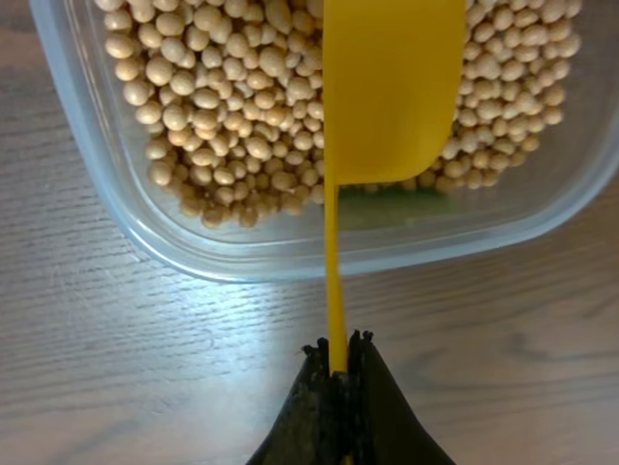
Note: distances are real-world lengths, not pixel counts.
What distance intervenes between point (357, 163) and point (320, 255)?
37 millimetres

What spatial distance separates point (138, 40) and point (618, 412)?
0.422m

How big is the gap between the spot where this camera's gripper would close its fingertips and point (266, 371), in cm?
16.8

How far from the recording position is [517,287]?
0.817 ft

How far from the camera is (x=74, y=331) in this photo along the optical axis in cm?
22.0

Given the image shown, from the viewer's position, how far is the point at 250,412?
268 millimetres

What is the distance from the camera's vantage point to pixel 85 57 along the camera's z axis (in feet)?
0.328

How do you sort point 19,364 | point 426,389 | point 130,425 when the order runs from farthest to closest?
1. point 426,389
2. point 130,425
3. point 19,364

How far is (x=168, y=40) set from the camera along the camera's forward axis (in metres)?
0.111

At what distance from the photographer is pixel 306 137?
144 mm

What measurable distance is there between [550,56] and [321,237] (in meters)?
0.095

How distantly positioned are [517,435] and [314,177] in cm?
30.4

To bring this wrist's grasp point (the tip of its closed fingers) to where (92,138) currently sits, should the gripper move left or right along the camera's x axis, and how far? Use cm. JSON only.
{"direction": "left", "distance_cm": 5.8}

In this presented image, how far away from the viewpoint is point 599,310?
26.9cm

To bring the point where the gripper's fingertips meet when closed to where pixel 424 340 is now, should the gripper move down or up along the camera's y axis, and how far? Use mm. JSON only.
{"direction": "down", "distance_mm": 33}

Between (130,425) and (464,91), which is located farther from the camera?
(130,425)

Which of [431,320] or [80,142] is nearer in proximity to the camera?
[80,142]

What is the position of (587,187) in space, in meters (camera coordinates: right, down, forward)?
(0.090, -0.014, 0.130)

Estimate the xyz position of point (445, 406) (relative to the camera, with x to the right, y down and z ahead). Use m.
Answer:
(0.097, 0.124, 0.293)

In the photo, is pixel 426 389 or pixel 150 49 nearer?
pixel 150 49

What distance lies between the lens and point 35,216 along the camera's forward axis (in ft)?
0.618

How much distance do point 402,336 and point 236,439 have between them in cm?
13.1

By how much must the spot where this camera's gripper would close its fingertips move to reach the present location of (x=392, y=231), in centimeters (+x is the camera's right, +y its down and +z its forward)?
(2.3, -3.5, 4.2)

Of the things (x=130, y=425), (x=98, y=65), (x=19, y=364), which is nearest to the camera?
(x=98, y=65)

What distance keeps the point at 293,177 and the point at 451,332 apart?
16.9 cm

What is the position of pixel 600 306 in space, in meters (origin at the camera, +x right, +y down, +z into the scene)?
(0.194, 0.050, 0.268)

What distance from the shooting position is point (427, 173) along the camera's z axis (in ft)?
0.496
